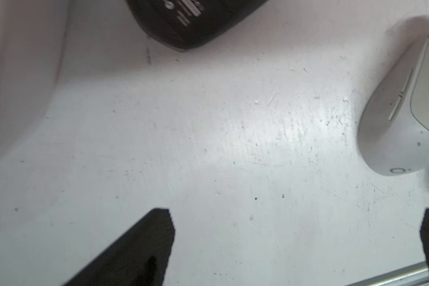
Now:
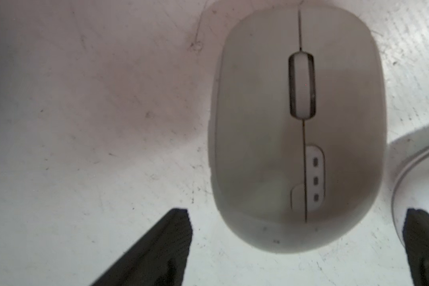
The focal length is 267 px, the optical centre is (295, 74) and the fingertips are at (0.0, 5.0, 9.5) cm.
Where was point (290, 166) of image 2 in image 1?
out of view
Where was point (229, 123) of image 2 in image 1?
[425, 72]
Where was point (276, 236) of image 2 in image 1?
[421, 139]
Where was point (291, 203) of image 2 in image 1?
out of view
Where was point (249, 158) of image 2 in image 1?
out of view
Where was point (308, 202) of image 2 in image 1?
out of view
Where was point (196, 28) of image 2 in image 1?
[394, 24]
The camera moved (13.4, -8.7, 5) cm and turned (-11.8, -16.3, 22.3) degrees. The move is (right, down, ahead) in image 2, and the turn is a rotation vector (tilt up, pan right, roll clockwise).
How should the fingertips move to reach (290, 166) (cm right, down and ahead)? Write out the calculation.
Match in image 1: out of view, so can't triangulate
Estimated depth ≈ 8.4 cm
Right of the camera ≈ -0.2 cm
Down from the camera ≈ 2.7 cm
From the fingertips = (right, down, depth) - fingertips = (-0.2, 2.7, 8.4) - (0.0, 5.0, 9.5) = (-0.2, -2.3, -1.1) cm
Between the fingers? no
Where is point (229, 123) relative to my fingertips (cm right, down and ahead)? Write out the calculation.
Match in image 1: (425, 72)
Lens distortion: small
Corrected for the turn = (425, 72) rotated by (11.8, 16.3, -22.3) degrees = (519, -70)
Parallax in x = 519 - 229 = 290 px
Pixels from centre = 519 - 295 = 224 px
Depth = (focal length · move right - pixels from centre · move ahead) / parallax = (267 · 13.4 - 224 · 5) / 290 = (3577.8 - 1120) / 290 = 2457.8 / 290 = 8.5 cm
Right of the camera = (x - centre x) · depth / focal length = (229 - 295) · 8.5 / 267 = -2.1 cm
Down from the camera = (y - centre y) · depth / focal length = (123 - 74) · 8.5 / 267 = 1.6 cm
From the fingertips = (right, down, depth) - fingertips = (-2.1, 1.6, 8.5) - (0.0, 5.0, 9.5) = (-2.1, -3.4, -1.0) cm
Between the fingers? no
